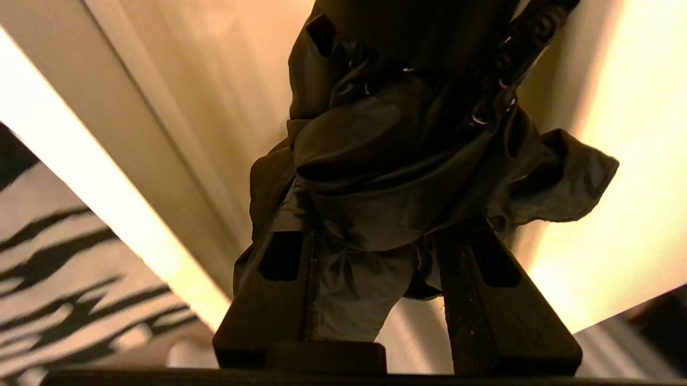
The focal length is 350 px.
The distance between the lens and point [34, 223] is 546 mm.
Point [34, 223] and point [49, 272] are 114 mm apart.
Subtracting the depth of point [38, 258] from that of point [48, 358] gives 136 mm.
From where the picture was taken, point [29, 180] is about 507 mm away.
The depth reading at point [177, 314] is 800 mm.
